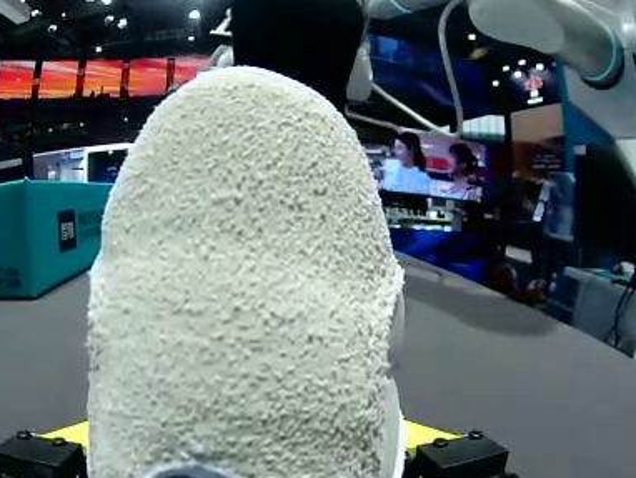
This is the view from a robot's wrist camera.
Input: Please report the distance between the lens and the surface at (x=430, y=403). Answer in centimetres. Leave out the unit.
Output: 18
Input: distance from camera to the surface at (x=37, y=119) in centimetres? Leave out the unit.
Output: 380
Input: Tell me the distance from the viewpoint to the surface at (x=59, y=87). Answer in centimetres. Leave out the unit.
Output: 387
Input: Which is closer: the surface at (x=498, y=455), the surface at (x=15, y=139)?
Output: surface at (x=498, y=455)
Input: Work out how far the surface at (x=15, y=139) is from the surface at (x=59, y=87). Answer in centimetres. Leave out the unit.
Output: 102
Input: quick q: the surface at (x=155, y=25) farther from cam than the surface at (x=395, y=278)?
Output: Yep
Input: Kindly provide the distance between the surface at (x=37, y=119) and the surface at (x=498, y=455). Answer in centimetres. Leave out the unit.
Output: 588
